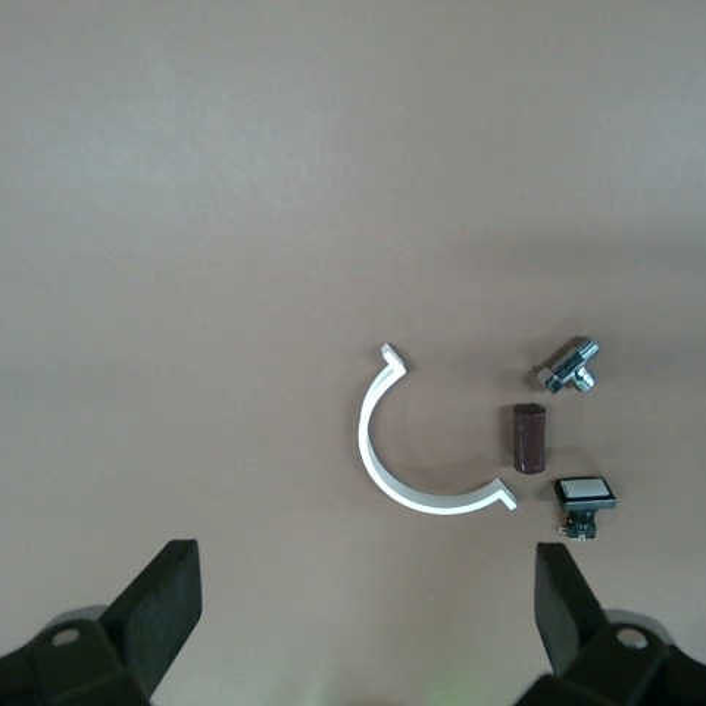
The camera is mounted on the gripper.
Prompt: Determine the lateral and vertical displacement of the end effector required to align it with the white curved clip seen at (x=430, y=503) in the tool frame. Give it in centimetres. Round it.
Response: Right: 4 centimetres and down: 11 centimetres

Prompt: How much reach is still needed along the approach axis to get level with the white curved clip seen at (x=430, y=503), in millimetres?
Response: 383 millimetres

